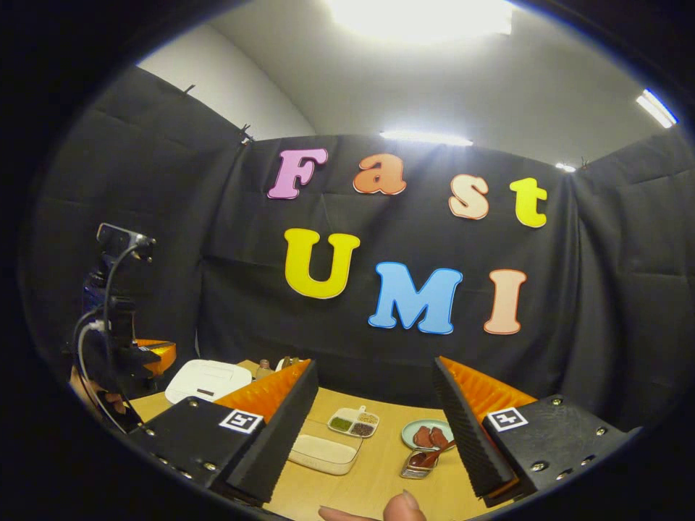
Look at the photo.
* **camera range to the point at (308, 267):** 948 mm
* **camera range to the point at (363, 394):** 834 mm
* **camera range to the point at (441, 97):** 1766 mm
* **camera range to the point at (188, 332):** 976 mm
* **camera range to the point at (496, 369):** 698 mm
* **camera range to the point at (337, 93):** 2060 mm
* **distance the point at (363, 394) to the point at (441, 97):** 2969 mm
